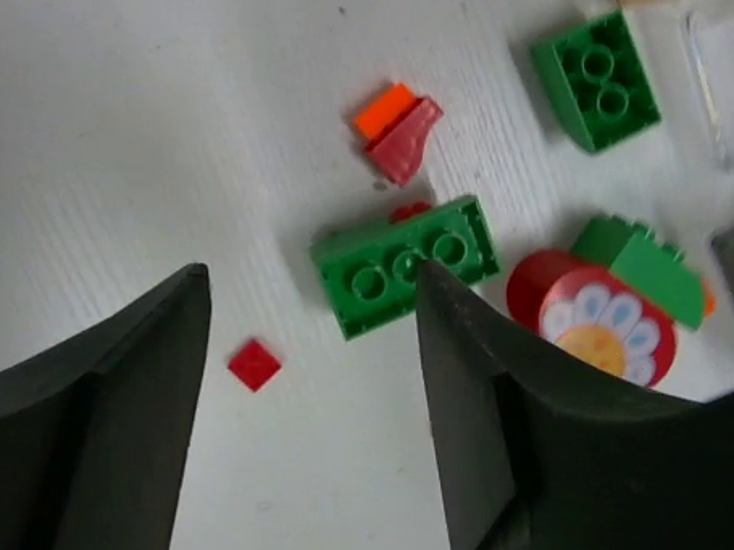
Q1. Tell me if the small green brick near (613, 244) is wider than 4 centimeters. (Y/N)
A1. N.

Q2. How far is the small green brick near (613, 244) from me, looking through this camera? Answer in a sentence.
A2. The depth of the small green brick near (613, 244) is 24.7 centimeters.

